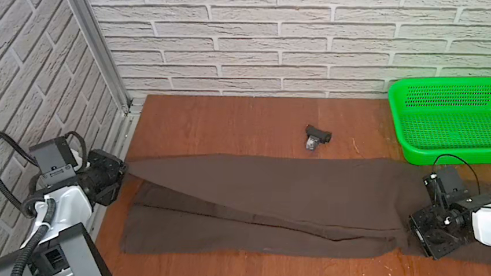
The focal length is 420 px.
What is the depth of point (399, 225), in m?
0.951
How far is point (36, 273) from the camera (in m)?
0.486
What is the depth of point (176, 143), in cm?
115.1
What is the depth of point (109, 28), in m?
1.092
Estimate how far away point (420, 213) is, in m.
0.865
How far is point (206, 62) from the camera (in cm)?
117.5
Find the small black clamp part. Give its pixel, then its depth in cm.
(314, 136), 113.7 cm
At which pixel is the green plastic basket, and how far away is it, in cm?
(484, 120), 121.9 cm
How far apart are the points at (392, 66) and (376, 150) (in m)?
0.254
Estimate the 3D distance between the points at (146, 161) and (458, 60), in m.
0.904
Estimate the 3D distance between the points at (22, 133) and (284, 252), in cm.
58.5
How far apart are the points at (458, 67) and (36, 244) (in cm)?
109.1
